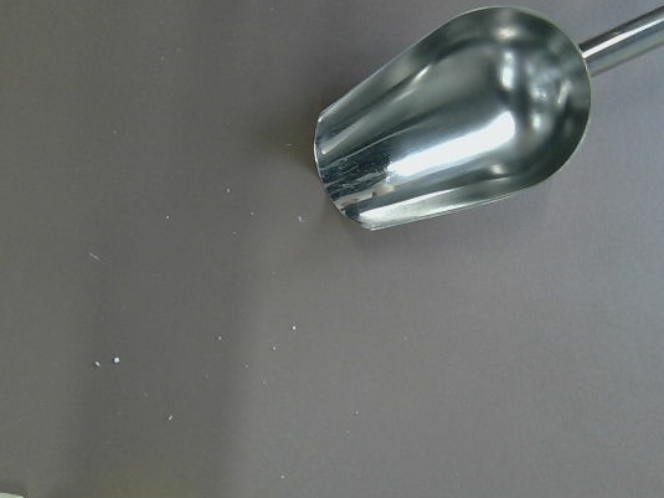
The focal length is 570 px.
(1) Can you tell how far the steel scoop at 454,114 is from the camera in metres? Digits only.
Solution: 0.312
(2) Could you tell me how far apart the steel scoop at 454,114 and the point at 431,215 really are in metres? Digits only.
Solution: 0.057
(3) Depth to the point at 502,297, please. In metres, please. Digits only.
Solution: 0.342
(4) Tell me the distance between the camera and the point at 541,80. In metres, please. Digits only.
Solution: 0.303
